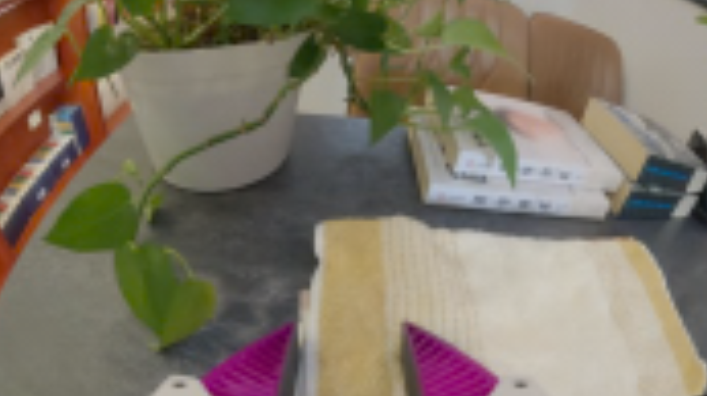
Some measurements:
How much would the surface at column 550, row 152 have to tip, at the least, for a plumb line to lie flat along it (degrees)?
88 degrees
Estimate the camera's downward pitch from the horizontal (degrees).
39 degrees
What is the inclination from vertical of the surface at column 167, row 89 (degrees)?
12 degrees
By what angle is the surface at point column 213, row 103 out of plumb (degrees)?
10 degrees
